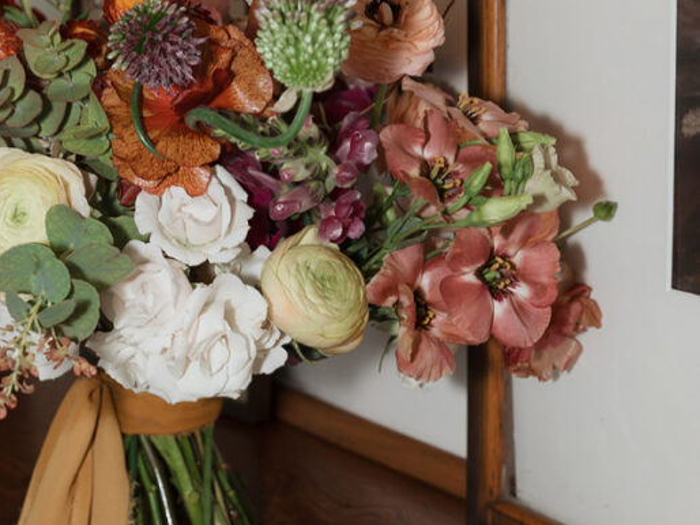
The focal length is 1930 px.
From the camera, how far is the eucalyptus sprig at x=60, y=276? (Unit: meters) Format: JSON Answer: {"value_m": 0.94}
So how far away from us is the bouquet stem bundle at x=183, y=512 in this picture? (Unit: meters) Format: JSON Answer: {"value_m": 1.10}
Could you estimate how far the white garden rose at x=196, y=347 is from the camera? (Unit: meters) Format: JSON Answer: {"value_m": 0.97}
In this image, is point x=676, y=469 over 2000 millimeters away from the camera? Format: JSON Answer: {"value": false}
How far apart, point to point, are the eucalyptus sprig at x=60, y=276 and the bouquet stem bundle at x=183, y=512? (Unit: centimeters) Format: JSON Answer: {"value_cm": 22}
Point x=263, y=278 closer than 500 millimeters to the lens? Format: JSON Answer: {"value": false}
